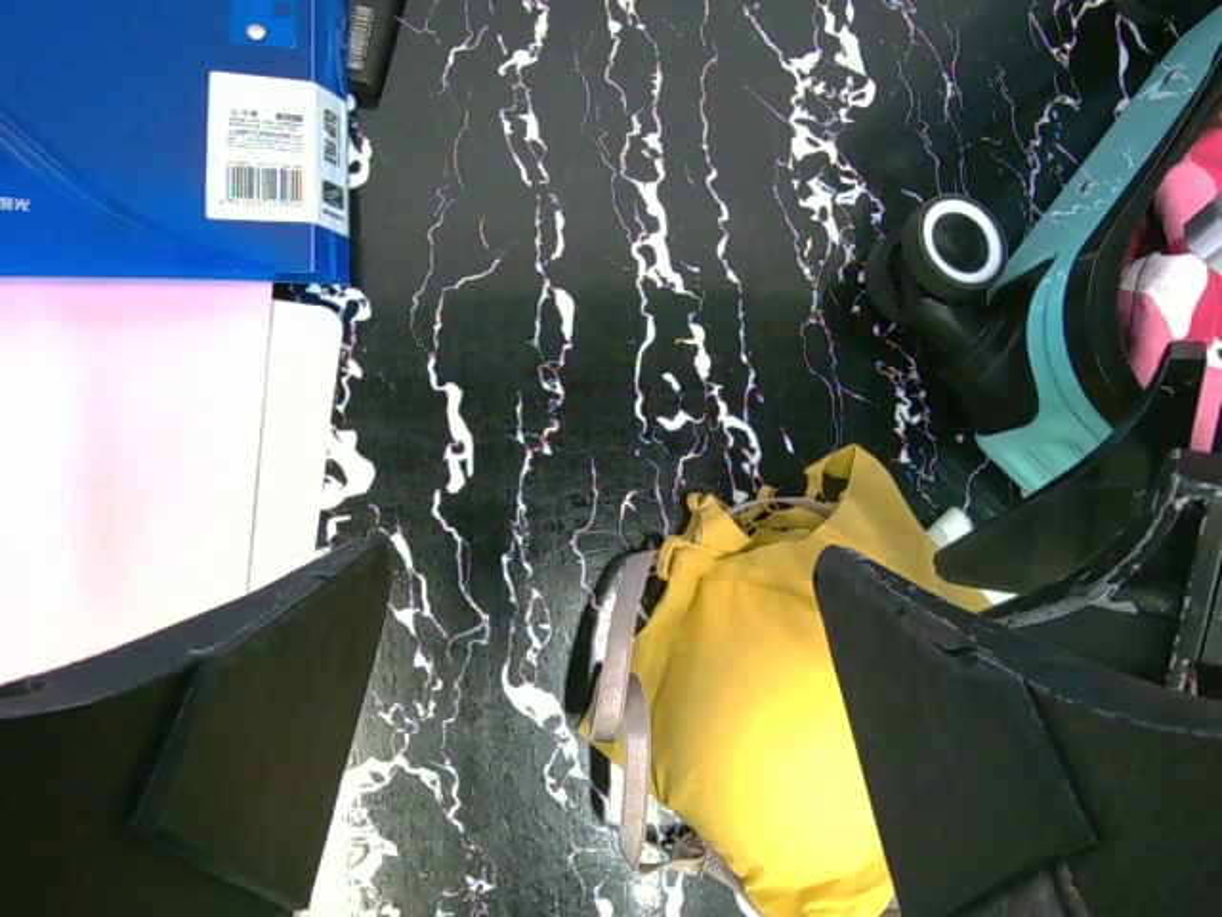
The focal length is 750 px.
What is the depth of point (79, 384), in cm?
31.3
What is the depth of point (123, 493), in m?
0.313
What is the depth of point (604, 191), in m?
0.387
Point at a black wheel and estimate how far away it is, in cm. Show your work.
Location: (951, 239)
Endpoints: (920, 206), (986, 288)
Apparent size = sqrt((986 - 920)^2 + (288 - 206)^2) = 105 px
True size: about 5.2 cm
Depth = focal length * true size / apparent size = 750 * 5.2 / 105 = 37.1 cm
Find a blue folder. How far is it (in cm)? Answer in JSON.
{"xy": [176, 128], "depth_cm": 31.3}
